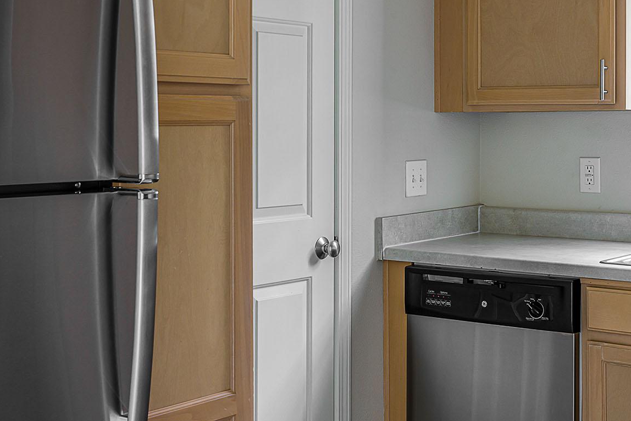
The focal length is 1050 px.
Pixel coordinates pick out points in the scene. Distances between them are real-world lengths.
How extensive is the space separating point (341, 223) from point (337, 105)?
382 mm

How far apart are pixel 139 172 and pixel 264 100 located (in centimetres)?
122

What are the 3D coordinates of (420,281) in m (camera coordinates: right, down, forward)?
(0.34, 0.23, 3.40)

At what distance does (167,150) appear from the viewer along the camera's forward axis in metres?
2.14

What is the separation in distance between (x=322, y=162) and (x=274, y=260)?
14.2 inches

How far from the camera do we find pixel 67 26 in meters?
1.78

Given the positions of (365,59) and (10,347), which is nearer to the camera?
(10,347)

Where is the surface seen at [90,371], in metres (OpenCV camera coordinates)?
(-0.39, 0.28, 1.87)

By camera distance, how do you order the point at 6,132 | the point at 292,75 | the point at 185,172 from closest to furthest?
the point at 6,132 → the point at 185,172 → the point at 292,75

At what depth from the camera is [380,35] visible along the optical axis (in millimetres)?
3495

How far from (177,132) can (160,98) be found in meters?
0.09

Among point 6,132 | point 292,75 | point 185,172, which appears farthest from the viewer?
point 292,75

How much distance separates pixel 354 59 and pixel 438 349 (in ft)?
3.19

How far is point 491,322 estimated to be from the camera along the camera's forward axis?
3214 mm

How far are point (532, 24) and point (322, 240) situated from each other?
1.02 meters

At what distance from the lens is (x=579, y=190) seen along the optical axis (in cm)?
375

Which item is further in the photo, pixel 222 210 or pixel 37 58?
pixel 222 210

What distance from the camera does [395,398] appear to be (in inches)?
140

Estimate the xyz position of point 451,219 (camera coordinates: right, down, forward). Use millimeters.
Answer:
(500, 33, 3838)

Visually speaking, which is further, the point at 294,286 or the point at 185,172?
the point at 294,286

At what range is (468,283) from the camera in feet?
10.7

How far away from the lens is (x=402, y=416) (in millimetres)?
3531

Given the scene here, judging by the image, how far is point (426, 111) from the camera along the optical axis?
372 centimetres
